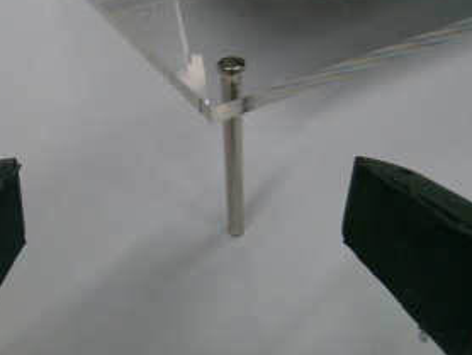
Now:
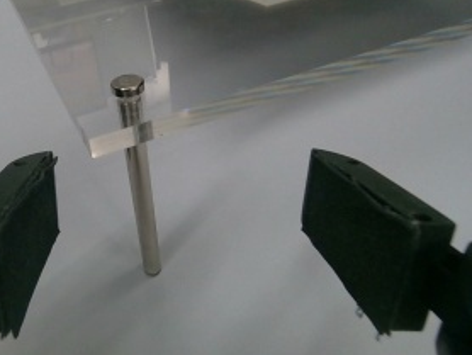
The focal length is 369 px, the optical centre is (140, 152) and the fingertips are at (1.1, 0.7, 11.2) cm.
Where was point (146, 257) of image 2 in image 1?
[232, 219]
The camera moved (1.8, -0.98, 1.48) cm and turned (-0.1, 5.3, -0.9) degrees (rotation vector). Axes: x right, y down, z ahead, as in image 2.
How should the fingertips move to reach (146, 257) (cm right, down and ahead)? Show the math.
Match in image 1: (232, 219)
Lens distortion: small
Corrected for the turn = (232, 219) rotated by (0.1, -5.3, 0.9) degrees = (195, 218)
Shift in x = 195 - 146 = 49 px
Pixels from centre = 195 - 140 = 55 px
Depth = (focal length * move right - pixels from centre * move ahead) / shift = (369 * 1.8 - 55 * 1.48) / 49 = (664.2 - 81.4) / 49 = 582.8 / 49 = 11.9 cm
Right of the camera = (x - centre x) * depth / focal length = (146 - 140) * 11.9 / 369 = 0.2 cm
Down from the camera = (y - centre y) * depth / focal length = (257 - 152) * 11.9 / 369 = 3.4 cm
From the fingertips = (right, down, depth) - fingertips = (0.2, 3.4, 11.9) - (1.1, 0.7, 11.2) = (-0.9, 2.7, 0.7) cm
Between the fingers? no
